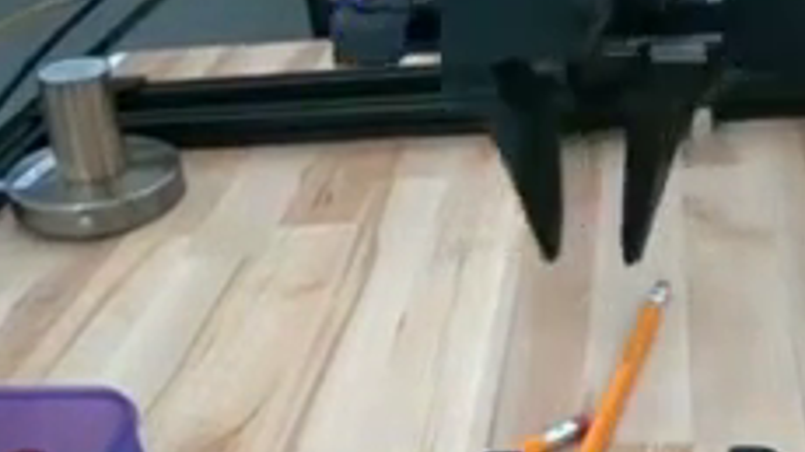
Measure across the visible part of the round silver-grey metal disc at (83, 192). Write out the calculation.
Physical span ≈ 9.0 cm
Endpoints: (17, 202), (183, 177)
Apparent span = √((183 - 17)² + (202 - 177)²) = 168 px
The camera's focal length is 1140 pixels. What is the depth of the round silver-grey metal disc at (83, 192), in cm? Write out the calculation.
Depth = focal length × physical span / apparent span = 1140 × 9.0 / 168 = 61.1 cm
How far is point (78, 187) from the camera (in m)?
0.63
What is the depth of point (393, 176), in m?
0.66
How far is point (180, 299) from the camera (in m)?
0.56
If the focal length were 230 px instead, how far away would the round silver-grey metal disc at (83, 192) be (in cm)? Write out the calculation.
Depth = focal length × physical span / apparent span = 230 × 9.0 / 168 = 12.3 cm
